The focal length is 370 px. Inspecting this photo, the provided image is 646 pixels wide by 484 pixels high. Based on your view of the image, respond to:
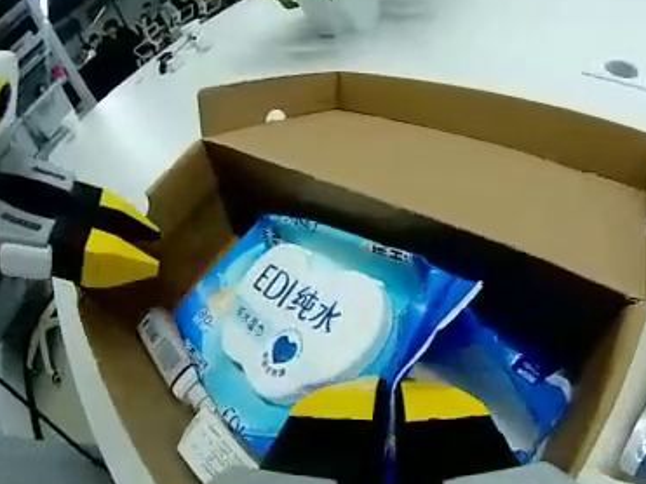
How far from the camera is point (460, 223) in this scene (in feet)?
0.43

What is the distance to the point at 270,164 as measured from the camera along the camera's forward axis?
20.9cm

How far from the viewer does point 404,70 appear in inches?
15.77

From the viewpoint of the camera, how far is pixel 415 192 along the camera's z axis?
16.1 centimetres

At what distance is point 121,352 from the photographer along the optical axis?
204 millimetres

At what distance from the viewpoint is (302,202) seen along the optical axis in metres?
0.21

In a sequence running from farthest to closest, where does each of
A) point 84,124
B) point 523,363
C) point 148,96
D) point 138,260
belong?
1. point 84,124
2. point 148,96
3. point 138,260
4. point 523,363

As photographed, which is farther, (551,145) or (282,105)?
(282,105)

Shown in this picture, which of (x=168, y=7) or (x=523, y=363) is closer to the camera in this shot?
(x=523, y=363)

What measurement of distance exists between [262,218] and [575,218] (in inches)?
7.06

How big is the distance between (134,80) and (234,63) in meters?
0.74

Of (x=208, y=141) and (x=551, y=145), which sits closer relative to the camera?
(x=551, y=145)

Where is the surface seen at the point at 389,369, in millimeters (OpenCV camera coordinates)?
(23, 47, 126)

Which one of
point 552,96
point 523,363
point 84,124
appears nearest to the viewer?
point 523,363

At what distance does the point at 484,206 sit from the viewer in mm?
146

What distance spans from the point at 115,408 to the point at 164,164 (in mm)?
418

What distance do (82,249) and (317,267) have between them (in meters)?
0.13

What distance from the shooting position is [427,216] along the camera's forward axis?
13.9 centimetres

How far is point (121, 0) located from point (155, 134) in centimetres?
613.0

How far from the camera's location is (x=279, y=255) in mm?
203

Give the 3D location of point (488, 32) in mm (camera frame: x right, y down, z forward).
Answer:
(216, -287, 402)

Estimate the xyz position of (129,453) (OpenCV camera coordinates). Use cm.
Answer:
(-15.9, 16.5, 22.3)

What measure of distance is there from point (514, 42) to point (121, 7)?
21.341ft
